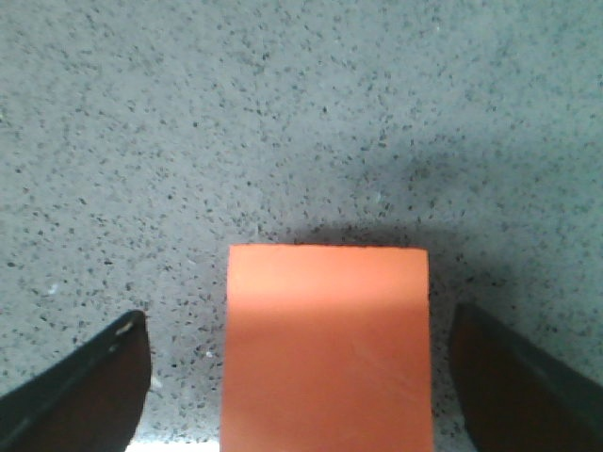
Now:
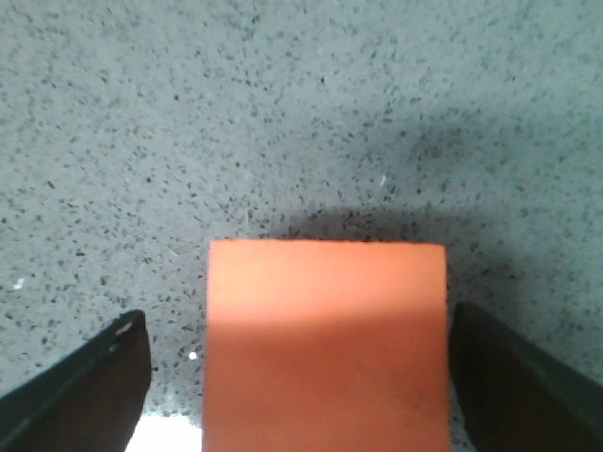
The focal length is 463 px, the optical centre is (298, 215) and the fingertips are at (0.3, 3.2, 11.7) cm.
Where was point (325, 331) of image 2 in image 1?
[327, 320]
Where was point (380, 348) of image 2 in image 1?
[372, 335]
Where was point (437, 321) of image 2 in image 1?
[421, 312]
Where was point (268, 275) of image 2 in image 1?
[278, 274]
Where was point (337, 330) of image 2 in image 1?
[337, 319]
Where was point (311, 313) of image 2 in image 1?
[314, 305]
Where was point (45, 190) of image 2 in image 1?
[78, 206]
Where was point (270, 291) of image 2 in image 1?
[280, 287]
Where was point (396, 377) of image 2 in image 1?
[386, 359]
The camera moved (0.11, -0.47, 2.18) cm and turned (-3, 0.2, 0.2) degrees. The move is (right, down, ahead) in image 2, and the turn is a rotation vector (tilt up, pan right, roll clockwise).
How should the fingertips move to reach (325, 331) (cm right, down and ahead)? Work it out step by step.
Match in image 1: (327, 320)
Lens distortion: small
Corrected for the turn = (327, 320) rotated by (3, -0.2, -0.2) degrees = (325, 295)
Parallax in y = 295 - 331 = -36 px
Pixels from centre = 295 - 215 = 80 px
Depth = (focal length × move down - pixels from centre × move ahead) / parallax = (463 × (-0.47) - 80 × 2.18) / (-36) = (-217.61 - 174.4) / (-36) = -392.01 / (-36) = 10.9 cm
Right of the camera = (x - centre x) × depth / focal length = (325 - 298) × 10.9 / 463 = 0.6 cm
Down from the camera = (y - centre y) × depth / focal length = (331 - 215) × 10.9 / 463 = 2.7 cm
Offset = (right, down, depth) - fingertips = (0.6, 2.7, 10.9) - (0.3, 3.2, 11.7) = (0.3, -0.5, -0.8) cm
Is that point where the fingertips would close? yes
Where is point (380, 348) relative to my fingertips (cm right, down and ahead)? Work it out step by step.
Match in image 1: (372, 335)
Lens distortion: small
Corrected for the turn = (372, 335) rotated by (3, -0.2, -0.2) degrees = (370, 309)
Parallax in y = 309 - 348 = -39 px
Pixels from centre = 309 - 215 = 94 px
Depth = (focal length × move down - pixels from centre × move ahead) / parallax = (463 × (-0.47) - 94 × 2.18) / (-39) = (-217.61 - 204.92) / (-39) = -422.53 / (-39) = 10.8 cm
Right of the camera = (x - centre x) × depth / focal length = (380 - 298) × 10.8 / 463 = 1.9 cm
Down from the camera = (y - centre y) × depth / focal length = (348 - 215) × 10.8 / 463 = 3.1 cm
Offset = (right, down, depth) - fingertips = (1.9, 3.1, 10.8) - (0.3, 3.2, 11.7) = (1.6, -0.1, -0.9) cm
Is that point where the fingertips would close? yes
